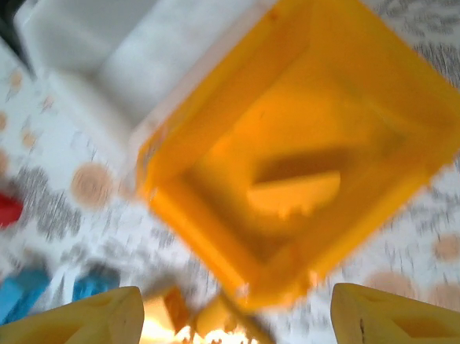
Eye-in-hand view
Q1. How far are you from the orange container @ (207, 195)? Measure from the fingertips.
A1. approximately 160 mm

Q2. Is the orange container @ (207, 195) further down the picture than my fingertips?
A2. no

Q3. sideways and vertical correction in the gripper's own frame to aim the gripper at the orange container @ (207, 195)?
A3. 21 mm left and 44 mm down

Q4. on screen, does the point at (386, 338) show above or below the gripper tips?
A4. below

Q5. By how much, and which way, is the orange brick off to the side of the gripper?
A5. 41 mm right

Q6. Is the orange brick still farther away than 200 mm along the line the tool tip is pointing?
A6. no

